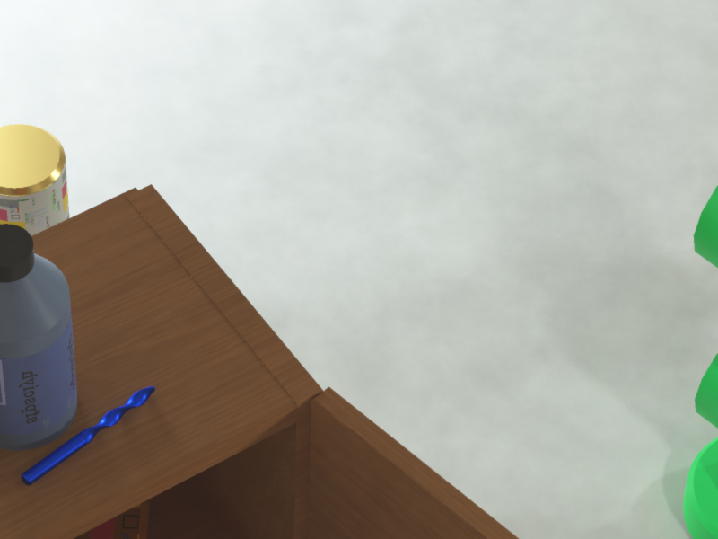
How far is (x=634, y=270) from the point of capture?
2.313 metres

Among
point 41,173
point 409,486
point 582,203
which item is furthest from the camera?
point 582,203

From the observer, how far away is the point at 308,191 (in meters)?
2.356

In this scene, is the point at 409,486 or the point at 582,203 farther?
the point at 582,203

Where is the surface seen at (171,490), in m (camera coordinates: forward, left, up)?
(1.875, 0.121, -0.143)

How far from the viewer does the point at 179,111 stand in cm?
240.9

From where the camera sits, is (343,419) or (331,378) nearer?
(343,419)

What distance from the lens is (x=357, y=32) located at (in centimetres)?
247.4

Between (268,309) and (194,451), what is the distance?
0.652 metres

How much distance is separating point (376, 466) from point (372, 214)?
718mm

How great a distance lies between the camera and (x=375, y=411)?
2.214m

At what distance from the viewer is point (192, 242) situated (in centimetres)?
172.6

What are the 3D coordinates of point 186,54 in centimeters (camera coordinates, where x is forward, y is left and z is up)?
(245.2, 14.6, 18.2)

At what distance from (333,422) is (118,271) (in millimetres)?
164

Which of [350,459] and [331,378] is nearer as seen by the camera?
[350,459]

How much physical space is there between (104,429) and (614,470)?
647mm

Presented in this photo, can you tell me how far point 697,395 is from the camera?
205.3 cm

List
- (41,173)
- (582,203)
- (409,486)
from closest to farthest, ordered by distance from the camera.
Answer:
(409,486) < (41,173) < (582,203)

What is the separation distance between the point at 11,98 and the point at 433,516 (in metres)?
0.898

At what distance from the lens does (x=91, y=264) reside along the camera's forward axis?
5.622 feet

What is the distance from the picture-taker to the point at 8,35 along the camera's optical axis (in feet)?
8.069

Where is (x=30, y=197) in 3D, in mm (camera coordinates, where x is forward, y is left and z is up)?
(2208, 250, 55)

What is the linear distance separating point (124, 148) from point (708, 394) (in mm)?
583
